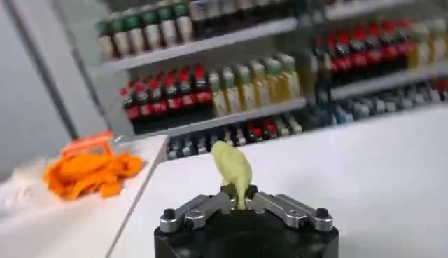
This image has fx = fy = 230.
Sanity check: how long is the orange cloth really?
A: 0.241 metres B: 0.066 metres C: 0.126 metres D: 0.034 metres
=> A
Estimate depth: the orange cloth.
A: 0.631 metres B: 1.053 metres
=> A
